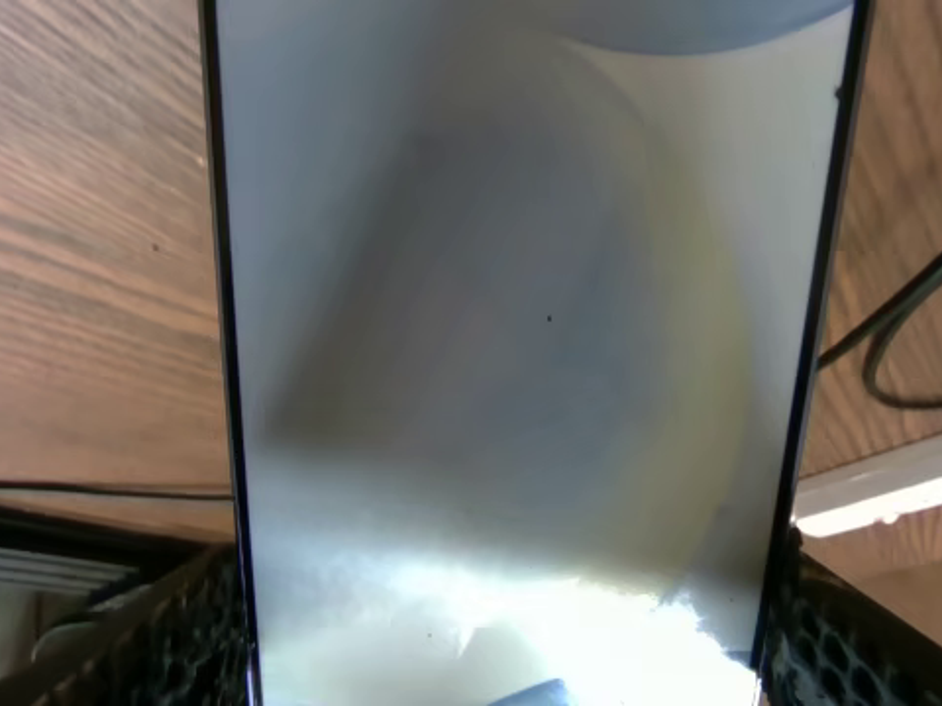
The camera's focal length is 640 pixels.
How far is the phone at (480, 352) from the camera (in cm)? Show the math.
Real span ≈ 7.5 cm
Opposite edges: (224, 352), (815, 352)
Span in the image = 815 − 224 = 591 px
Depth = focal length × real span ÷ span in the image = 640 × 7.5 ÷ 591 = 8.1 cm
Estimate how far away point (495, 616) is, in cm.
9.1
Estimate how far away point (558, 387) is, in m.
0.08
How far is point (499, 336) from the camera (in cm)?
8.1
